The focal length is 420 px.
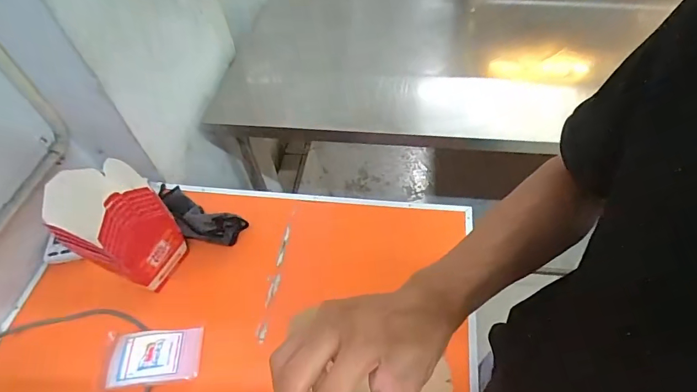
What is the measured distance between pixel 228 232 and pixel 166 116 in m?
0.312

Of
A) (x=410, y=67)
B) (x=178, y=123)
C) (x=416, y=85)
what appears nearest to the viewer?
(x=178, y=123)

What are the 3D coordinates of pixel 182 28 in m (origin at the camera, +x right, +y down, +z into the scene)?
(-0.359, -0.366, 0.933)

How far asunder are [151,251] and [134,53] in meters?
0.387

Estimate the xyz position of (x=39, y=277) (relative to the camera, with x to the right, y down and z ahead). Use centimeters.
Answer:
(-51.3, 13.5, 75.8)

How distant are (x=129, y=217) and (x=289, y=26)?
720 millimetres

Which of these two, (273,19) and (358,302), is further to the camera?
(273,19)

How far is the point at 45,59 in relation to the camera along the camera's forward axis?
66.6 cm

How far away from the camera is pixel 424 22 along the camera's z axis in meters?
1.227

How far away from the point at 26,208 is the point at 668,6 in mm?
1660

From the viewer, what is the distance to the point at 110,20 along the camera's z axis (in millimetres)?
745

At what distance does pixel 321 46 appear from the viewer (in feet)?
3.787

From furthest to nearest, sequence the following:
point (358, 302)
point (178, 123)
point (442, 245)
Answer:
1. point (178, 123)
2. point (442, 245)
3. point (358, 302)

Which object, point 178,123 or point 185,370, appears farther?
point 178,123

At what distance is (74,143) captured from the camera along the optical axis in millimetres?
812

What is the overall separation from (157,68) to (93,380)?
574 mm

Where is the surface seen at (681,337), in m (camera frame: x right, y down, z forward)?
(0.297, 0.126, 0.354)

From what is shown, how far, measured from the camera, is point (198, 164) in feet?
3.206

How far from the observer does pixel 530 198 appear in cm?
40.2

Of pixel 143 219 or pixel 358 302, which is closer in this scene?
pixel 358 302

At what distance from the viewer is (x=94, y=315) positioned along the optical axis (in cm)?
71.2

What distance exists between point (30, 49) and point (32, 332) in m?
0.418

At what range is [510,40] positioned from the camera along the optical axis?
1.327 m
